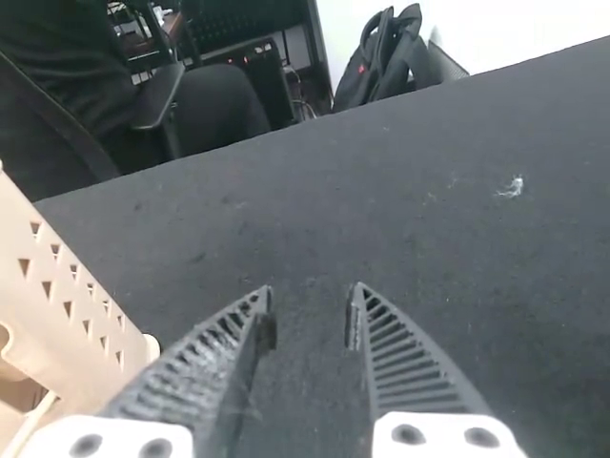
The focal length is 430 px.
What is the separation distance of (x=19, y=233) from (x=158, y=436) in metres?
0.149

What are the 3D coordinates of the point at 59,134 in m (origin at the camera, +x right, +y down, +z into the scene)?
(-0.357, -0.133, 0.648)

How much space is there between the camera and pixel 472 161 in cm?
33.5

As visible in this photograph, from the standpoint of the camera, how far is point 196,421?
0.273 feet

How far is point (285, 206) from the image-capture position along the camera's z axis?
1.147 ft

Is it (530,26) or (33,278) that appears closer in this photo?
(33,278)

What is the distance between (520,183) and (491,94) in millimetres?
114

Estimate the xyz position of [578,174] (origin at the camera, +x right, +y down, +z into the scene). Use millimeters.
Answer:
(194, -34, 303)

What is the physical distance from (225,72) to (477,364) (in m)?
0.799

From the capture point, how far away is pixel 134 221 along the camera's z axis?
0.383m

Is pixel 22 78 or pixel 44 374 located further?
pixel 22 78

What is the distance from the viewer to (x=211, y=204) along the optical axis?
14.70 inches

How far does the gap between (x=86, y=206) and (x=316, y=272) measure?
25.2cm

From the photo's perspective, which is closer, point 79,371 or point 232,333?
point 232,333

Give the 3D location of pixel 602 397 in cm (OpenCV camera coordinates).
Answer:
(14.6, 8.4, 20.6)

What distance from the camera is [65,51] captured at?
0.638 metres

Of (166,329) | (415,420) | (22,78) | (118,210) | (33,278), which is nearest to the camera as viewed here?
(415,420)

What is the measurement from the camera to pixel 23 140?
642 mm

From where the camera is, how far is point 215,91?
850 mm

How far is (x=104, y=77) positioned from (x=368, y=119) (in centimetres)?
49.6

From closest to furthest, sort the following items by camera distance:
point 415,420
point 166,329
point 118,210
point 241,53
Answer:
point 415,420 → point 166,329 → point 118,210 → point 241,53

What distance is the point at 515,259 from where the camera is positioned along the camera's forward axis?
10.56 inches

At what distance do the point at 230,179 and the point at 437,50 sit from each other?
2.249 feet
